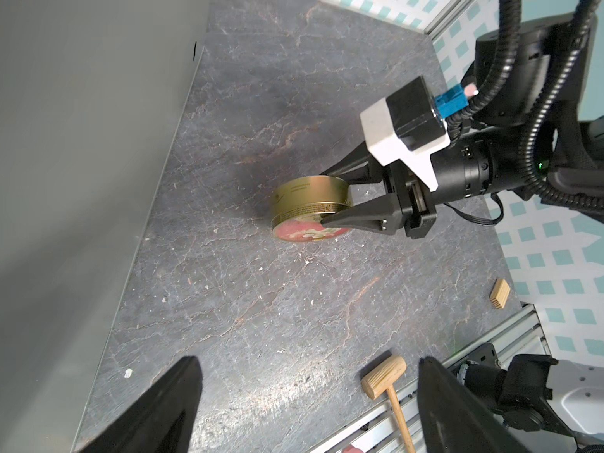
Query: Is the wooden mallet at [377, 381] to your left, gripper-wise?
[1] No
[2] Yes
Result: [1]
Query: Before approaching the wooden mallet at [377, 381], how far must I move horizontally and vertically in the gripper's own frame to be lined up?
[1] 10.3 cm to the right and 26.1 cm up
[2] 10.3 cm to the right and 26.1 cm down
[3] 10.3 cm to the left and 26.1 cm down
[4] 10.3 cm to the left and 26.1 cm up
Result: [2]
